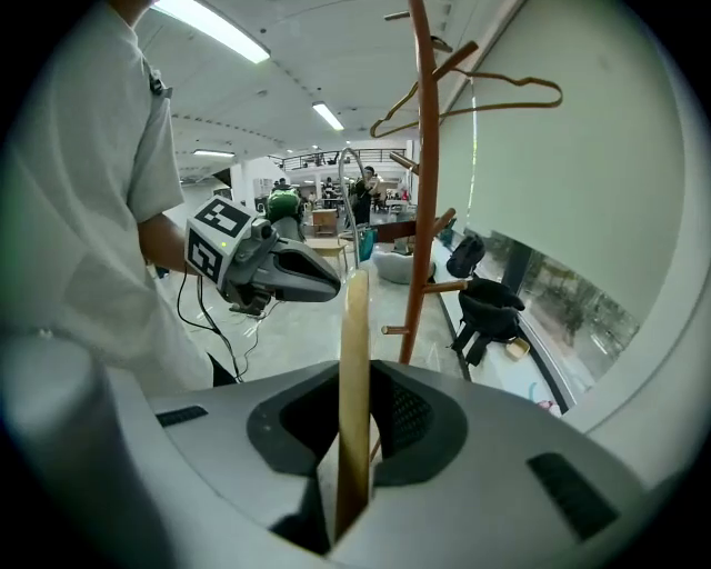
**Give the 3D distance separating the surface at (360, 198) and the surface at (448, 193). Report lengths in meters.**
Looks like 1.53 m.

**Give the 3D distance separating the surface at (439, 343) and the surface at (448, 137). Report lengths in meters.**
Looks like 2.84 m.

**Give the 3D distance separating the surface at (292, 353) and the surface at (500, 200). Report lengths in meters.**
Looks like 2.07 m.

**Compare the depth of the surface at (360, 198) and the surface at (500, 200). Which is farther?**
The surface at (360, 198), by depth.

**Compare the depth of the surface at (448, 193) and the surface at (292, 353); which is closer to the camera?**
The closer one is the surface at (292, 353).

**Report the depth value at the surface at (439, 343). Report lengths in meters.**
About 1.34 m.

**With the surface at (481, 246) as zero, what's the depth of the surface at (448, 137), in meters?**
Around 0.51 m, I think.

